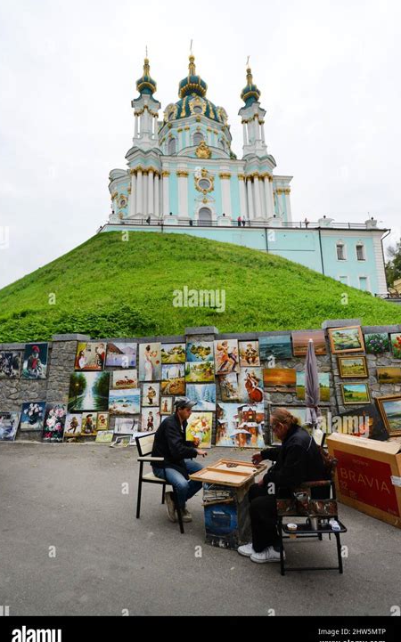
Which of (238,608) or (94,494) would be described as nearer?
(238,608)

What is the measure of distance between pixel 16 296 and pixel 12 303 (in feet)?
6.20

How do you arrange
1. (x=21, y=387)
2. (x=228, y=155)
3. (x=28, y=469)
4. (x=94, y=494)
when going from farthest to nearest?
(x=228, y=155) > (x=21, y=387) > (x=28, y=469) > (x=94, y=494)

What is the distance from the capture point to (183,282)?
21.0 metres

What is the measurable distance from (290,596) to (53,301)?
61.8ft

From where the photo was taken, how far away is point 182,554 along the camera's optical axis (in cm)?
453

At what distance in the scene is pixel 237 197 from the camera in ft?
160

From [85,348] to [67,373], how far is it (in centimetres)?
91

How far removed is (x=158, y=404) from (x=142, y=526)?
5620 mm

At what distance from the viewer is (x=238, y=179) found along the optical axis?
49.4 meters

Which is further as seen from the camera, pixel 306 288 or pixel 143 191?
pixel 143 191

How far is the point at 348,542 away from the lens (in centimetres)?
482

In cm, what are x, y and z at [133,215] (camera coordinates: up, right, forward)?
(1231, -788, 4452)

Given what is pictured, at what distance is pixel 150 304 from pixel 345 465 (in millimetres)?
12384

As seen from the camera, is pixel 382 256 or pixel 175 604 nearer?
pixel 175 604

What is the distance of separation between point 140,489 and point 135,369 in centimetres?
594

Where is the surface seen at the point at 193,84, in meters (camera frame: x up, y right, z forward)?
(34.82, -0.99, 55.98)

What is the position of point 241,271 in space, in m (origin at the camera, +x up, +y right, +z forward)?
(3.10, 2.57, 23.64)

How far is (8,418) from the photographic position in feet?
37.0

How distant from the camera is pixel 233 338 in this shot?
1087cm

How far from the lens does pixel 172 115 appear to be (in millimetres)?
54764

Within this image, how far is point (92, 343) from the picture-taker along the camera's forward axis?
11.7m

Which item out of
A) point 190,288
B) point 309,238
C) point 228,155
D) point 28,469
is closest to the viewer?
point 28,469
